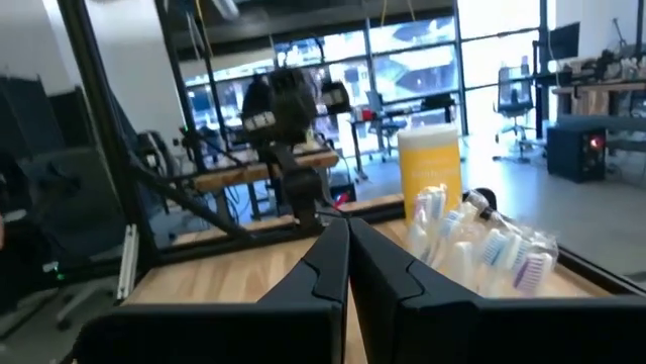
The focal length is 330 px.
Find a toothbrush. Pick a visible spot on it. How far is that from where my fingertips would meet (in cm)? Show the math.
Where the fingertips would meet: pixel (353, 234), depth ~ 10.9 cm
Toothbrush: pixel (535, 271), depth ~ 23.6 cm
Forward = object depth - fingertip depth = 23.6 - 10.9 = 12.7 cm
Right of the fingertips ~ 14.5 cm
Down from the fingertips ~ 4.9 cm
Total distance = sqrt(forward**2 + right**2 + down**2) = sqrt(12.7**2 + 14.5**2 + 4.9**2) = 19.9 cm
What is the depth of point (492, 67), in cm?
451.6
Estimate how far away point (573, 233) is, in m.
2.061
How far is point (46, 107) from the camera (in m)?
3.086
